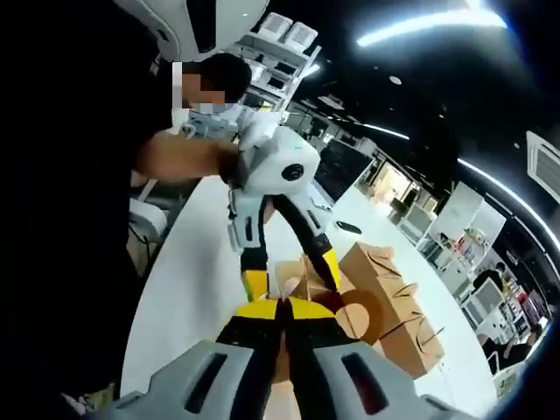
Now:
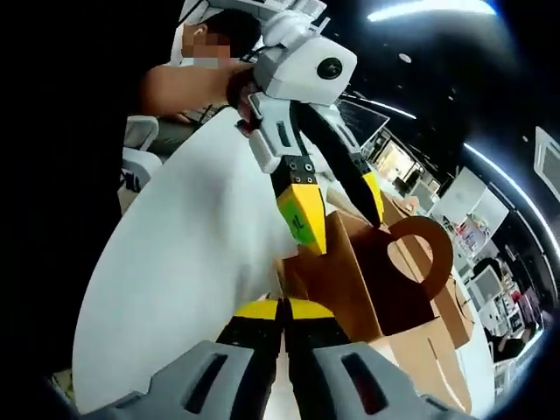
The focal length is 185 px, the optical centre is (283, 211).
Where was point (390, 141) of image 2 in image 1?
[386, 162]
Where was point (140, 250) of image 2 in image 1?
[163, 310]
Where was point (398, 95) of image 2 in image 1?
[390, 117]
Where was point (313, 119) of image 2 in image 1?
[286, 208]
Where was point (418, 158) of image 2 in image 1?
[414, 177]
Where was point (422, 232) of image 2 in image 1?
[365, 301]
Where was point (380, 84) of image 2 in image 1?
[372, 107]
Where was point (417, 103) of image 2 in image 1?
[409, 124]
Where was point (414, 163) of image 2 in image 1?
[410, 182]
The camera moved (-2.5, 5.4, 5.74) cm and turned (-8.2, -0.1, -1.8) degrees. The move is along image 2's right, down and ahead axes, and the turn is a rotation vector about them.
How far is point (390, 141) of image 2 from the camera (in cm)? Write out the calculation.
Same point in image 1: (386, 162)
Lens distortion: too large to triangulate
Estimated depth ~ 435.2 cm
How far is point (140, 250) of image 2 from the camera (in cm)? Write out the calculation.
Same point in image 1: (163, 310)
Lens distortion: too large to triangulate
Estimated depth ~ 11.3 cm
